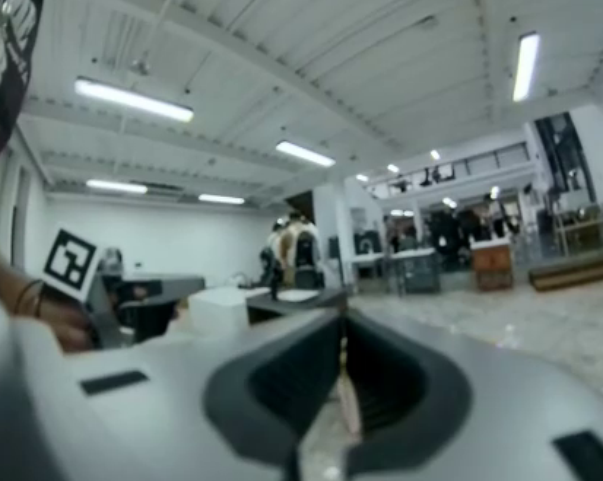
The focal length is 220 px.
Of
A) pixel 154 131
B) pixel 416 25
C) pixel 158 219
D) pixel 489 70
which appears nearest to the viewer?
pixel 416 25

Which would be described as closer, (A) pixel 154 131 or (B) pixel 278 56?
(B) pixel 278 56

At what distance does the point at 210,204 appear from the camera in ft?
20.763

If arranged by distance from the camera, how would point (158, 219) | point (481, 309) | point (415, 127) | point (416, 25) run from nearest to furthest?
1. point (416, 25)
2. point (481, 309)
3. point (415, 127)
4. point (158, 219)

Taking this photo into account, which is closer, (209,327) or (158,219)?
(209,327)

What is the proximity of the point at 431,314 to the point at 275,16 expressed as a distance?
12.354ft

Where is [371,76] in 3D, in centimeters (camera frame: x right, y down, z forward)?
(71.3, -178.6, 188.7)

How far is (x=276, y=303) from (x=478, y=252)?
10.063 feet

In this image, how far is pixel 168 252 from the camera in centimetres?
562.5

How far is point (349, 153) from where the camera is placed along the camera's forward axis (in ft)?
13.387

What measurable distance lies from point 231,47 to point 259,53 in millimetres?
295

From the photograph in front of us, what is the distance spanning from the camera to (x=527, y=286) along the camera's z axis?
228.2 centimetres

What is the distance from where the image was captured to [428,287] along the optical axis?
3638 millimetres

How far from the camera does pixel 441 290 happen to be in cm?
353.2

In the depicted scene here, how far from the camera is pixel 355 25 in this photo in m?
1.252

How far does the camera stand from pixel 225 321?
2762mm

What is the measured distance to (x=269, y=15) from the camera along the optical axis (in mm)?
1182

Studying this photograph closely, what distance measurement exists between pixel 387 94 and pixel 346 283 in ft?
12.675

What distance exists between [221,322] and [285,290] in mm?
1309

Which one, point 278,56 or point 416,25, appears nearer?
point 416,25

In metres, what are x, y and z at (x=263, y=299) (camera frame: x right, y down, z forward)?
(-0.330, 0.509, 1.914)

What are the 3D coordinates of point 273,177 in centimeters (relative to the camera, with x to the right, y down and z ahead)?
(-71.2, -154.5, 527.9)

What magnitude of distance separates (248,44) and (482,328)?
3632 millimetres
